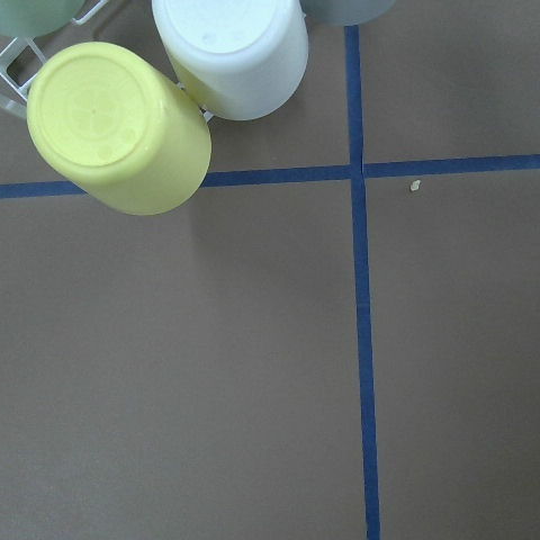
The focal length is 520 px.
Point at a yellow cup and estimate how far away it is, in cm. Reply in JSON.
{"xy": [110, 123], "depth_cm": 21.0}
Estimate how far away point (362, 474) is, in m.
0.372
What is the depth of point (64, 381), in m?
0.376
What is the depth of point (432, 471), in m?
0.370
